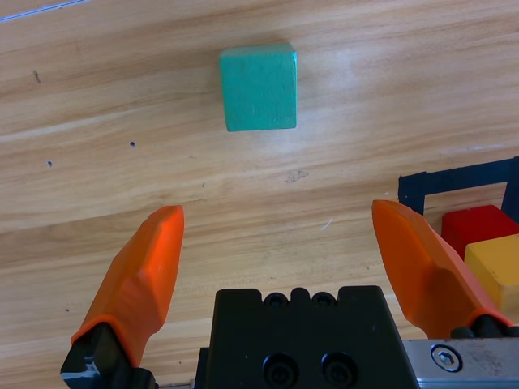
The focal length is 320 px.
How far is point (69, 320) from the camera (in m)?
0.330
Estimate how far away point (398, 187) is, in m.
0.247
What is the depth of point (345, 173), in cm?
24.1
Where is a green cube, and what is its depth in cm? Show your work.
Pixel: (258, 88)
Edges: (222, 89), (297, 85)
Size in the image = sqrt((297 - 222)^2 + (89 - 85)^2) = 75 px
Actual size: about 4.0 cm
Distance = focal length * actual size / size in the image = 320 * 4.0 / 75 = 17.1 cm
